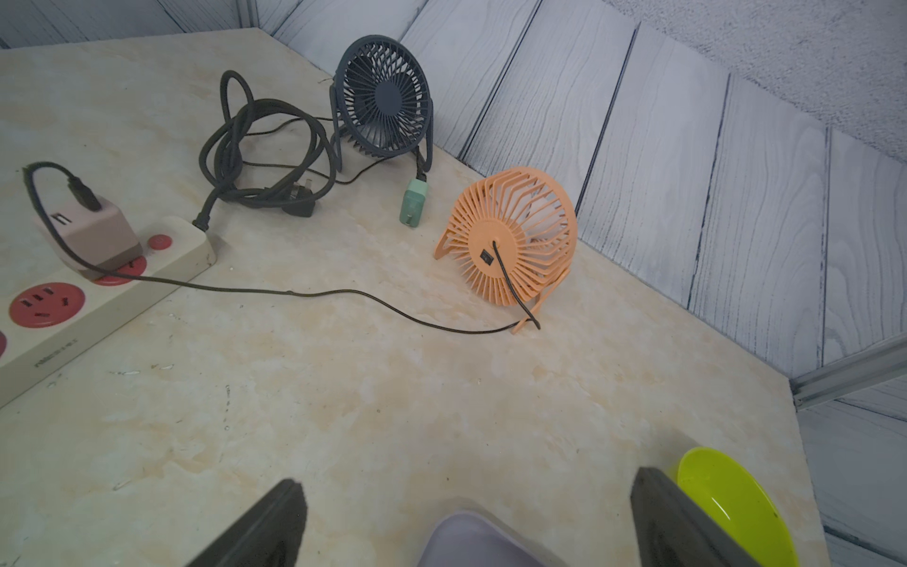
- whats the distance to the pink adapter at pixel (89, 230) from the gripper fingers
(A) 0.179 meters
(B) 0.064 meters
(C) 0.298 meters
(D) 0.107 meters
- (C) 0.298 meters
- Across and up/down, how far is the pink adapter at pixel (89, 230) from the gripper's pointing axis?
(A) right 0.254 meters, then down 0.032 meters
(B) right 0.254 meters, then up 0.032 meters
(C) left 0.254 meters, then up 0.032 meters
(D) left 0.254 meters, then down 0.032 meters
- (C) left 0.254 meters, then up 0.032 meters
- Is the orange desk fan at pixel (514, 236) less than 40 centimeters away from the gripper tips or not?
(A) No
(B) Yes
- (B) Yes
